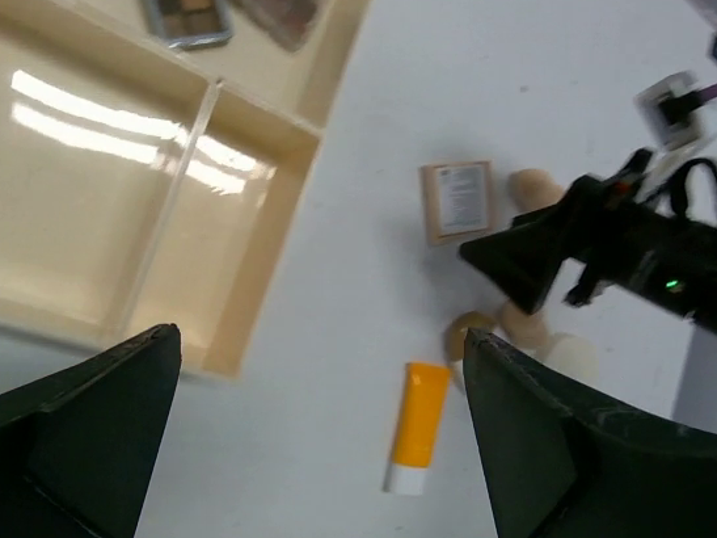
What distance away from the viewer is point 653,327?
642mm

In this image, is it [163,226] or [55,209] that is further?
[55,209]

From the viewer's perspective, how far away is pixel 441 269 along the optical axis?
474mm

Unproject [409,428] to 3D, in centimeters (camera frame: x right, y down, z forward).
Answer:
(4.5, 14.0, 45.3)

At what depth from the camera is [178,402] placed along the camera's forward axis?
366mm

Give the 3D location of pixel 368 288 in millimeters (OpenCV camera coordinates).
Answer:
(9, 16, 438)

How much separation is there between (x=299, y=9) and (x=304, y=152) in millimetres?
116

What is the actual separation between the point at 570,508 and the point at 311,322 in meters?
0.341

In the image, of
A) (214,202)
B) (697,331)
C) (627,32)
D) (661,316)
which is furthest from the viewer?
(697,331)

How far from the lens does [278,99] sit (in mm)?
378

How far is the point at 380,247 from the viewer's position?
1.447 ft

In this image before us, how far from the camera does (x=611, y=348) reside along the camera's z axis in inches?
23.82

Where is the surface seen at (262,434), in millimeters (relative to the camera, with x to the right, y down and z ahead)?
(-75, 131, 400)

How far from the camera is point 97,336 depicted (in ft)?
0.931

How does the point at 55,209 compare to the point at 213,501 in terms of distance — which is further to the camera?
the point at 213,501

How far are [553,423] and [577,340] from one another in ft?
1.683

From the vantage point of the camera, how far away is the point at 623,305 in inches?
23.96

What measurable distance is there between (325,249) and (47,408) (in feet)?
1.106

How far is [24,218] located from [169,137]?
0.346 feet

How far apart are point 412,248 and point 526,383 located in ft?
1.180

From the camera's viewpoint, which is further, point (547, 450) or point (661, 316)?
point (661, 316)

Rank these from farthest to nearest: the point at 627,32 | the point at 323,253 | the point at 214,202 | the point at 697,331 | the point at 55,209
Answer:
the point at 697,331, the point at 627,32, the point at 323,253, the point at 214,202, the point at 55,209

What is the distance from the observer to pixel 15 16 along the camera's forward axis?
292mm
